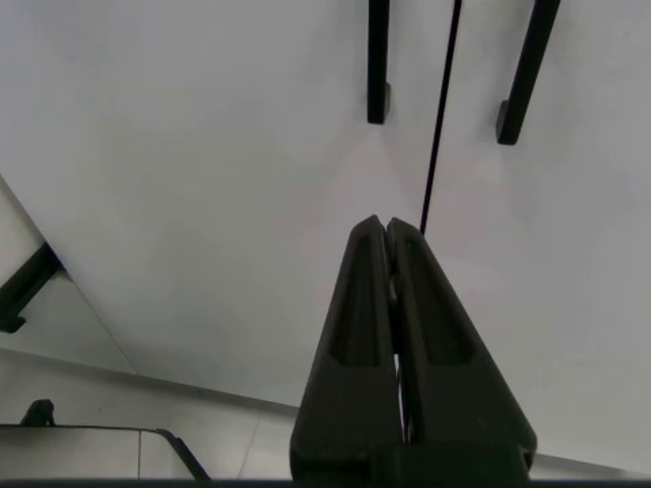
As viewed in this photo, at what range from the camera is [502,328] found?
397 millimetres

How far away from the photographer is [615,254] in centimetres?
30.3

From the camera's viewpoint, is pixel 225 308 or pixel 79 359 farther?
pixel 79 359

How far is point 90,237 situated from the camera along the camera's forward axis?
0.442 m

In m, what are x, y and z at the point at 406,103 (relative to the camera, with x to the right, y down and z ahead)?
(0.049, -0.084, 0.262)

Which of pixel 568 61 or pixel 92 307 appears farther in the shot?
pixel 92 307

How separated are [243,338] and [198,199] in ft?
0.722

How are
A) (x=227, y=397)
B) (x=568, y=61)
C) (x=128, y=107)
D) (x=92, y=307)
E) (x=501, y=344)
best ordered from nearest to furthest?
(x=568, y=61) → (x=128, y=107) → (x=501, y=344) → (x=92, y=307) → (x=227, y=397)

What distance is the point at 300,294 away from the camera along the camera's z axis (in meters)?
0.439

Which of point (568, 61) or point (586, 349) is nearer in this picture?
point (568, 61)

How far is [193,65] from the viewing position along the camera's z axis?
275 millimetres

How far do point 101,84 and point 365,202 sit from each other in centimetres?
19.6

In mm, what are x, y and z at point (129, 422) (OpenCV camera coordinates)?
(-317, 291, 735)

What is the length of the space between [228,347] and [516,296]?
0.352 m

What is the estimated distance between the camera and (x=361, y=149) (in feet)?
0.969

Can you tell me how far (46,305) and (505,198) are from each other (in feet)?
1.860

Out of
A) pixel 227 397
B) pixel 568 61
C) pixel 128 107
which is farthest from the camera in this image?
pixel 227 397

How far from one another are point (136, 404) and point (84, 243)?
40.8 centimetres

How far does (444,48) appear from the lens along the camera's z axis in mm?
234

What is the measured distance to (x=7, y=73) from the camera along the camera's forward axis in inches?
12.36

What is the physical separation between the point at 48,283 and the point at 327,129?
1.400ft

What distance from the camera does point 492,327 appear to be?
1.309ft

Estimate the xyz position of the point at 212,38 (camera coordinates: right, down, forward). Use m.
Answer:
(-0.065, -0.119, 0.260)
